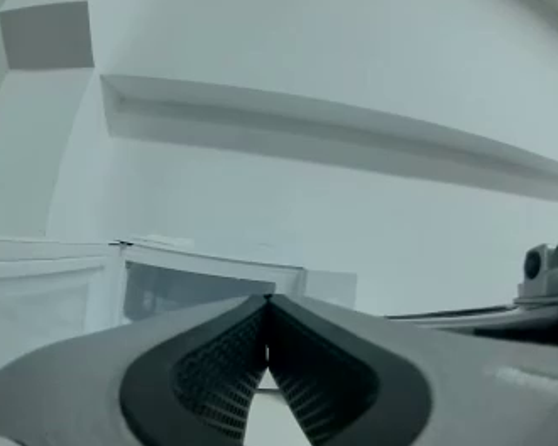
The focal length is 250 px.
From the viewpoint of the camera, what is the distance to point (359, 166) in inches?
34.31

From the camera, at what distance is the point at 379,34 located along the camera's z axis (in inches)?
29.59

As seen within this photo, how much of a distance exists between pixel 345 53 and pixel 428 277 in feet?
2.83

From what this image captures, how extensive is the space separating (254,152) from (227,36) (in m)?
0.40

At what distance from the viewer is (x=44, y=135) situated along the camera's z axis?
1.802 feet

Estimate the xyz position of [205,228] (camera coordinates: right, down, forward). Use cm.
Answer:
(-23.0, 2.2, 78.9)

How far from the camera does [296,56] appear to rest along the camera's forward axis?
0.70 m

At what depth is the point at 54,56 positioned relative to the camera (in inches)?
20.98

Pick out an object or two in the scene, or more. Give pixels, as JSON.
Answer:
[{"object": "open door", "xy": [7, 310]}]

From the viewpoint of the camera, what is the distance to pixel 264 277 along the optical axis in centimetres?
46.6

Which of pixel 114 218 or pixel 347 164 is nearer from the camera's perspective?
pixel 114 218

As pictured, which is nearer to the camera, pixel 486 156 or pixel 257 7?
pixel 257 7

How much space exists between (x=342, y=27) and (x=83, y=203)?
1.07m

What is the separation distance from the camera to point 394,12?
775mm

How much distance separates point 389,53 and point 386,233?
0.66 meters

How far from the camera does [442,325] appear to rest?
4.03 inches

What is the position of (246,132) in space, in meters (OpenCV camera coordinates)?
(-0.113, -0.306, 0.824)

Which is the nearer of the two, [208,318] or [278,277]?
[208,318]
